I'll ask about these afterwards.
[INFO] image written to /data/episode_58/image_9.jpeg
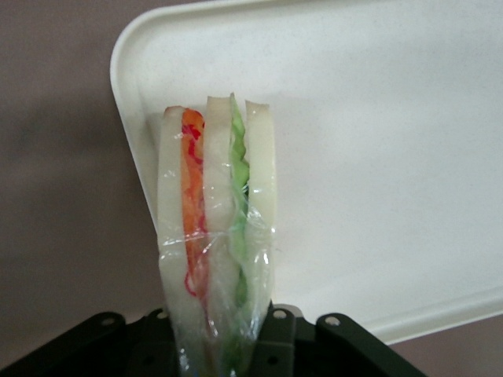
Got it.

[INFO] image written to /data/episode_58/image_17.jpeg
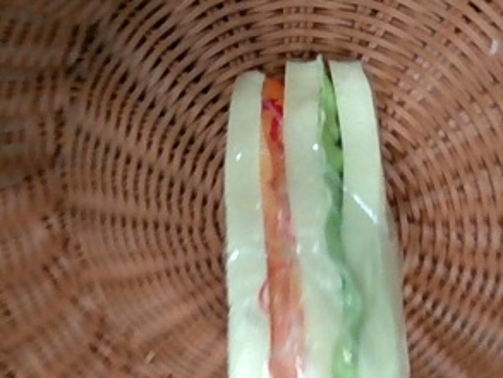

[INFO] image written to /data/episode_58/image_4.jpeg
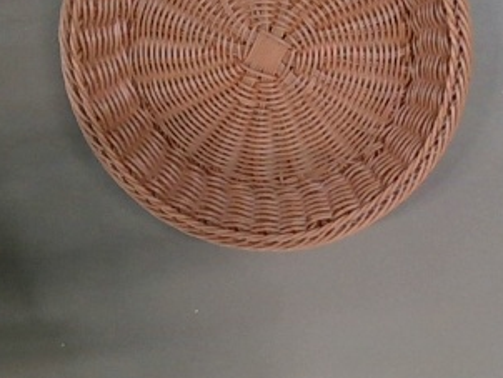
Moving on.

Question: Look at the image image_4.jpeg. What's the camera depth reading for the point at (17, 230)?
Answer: Around 59.1 cm

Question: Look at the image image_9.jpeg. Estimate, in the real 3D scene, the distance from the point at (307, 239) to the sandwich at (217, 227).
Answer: Around 12.2 cm

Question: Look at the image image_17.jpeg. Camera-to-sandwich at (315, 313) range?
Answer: Around 19.1 cm

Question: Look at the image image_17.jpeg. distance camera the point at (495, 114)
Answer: Around 23.2 cm

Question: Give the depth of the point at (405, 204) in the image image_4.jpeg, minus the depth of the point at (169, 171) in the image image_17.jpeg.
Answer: 27.0 cm

